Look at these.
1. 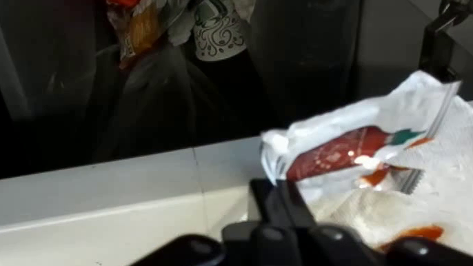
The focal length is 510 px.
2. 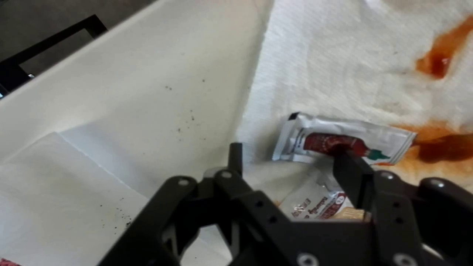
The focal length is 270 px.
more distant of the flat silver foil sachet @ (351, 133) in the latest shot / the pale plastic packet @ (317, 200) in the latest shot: the pale plastic packet
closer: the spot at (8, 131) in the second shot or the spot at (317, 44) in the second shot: the spot at (317, 44) in the second shot
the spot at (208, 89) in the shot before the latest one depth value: 74.4 cm
